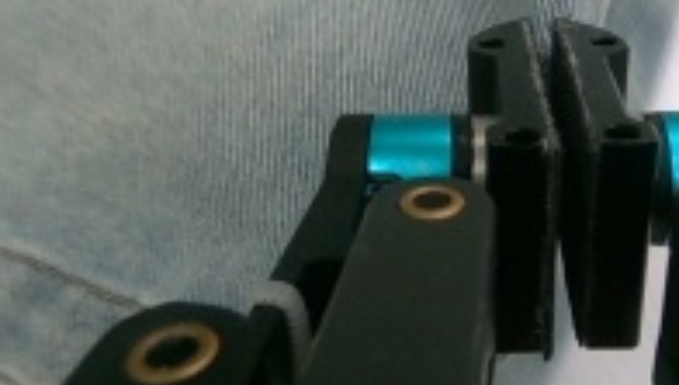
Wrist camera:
### Camera-to-spot at pixel (12, 303) range (cm)? Just the number.
16.3

### What's the depth to the shorts located at (178, 8) (cm)? Just the number.
18.8

### If I'm looking through this camera, how far away is the spot at pixel (185, 64) (cm)? Just the number.
18.1

### How far apart, point to point, are the spot at pixel (569, 189) and the shorts located at (178, 8) (cm)? Just the number.
12.4

### I need the actual distance from the spot at pixel (590, 192) to the spot at pixel (185, 64), not the on-screen one. Give it in cm. Just the number.
11.9

### Estimate how far from the lens the spot at pixel (74, 157) is. Give it in cm. Just the number.
17.6

